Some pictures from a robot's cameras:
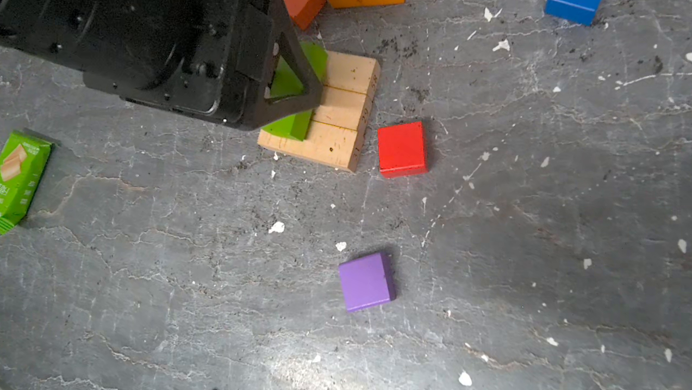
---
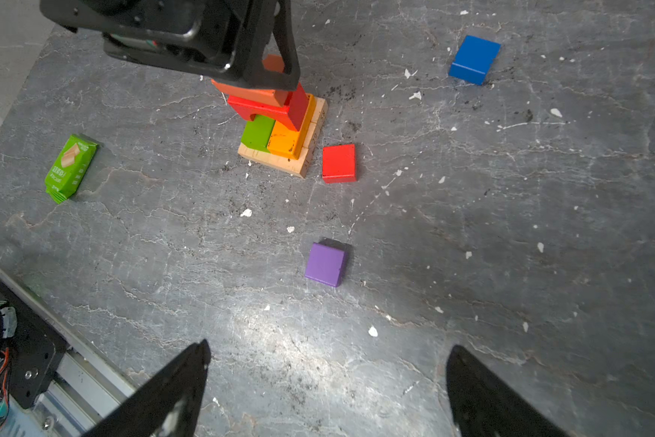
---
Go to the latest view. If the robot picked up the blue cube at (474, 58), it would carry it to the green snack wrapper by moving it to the left in the frame.
